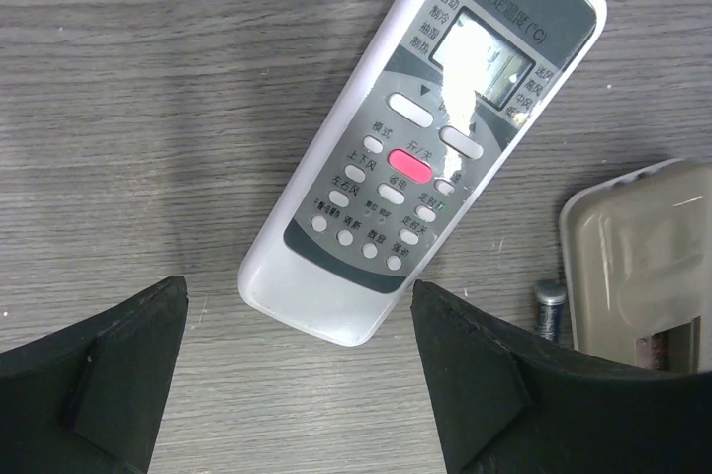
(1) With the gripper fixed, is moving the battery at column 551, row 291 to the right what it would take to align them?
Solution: no
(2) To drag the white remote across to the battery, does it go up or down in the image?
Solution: down
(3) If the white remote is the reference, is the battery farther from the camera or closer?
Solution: farther
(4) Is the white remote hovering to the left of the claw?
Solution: no
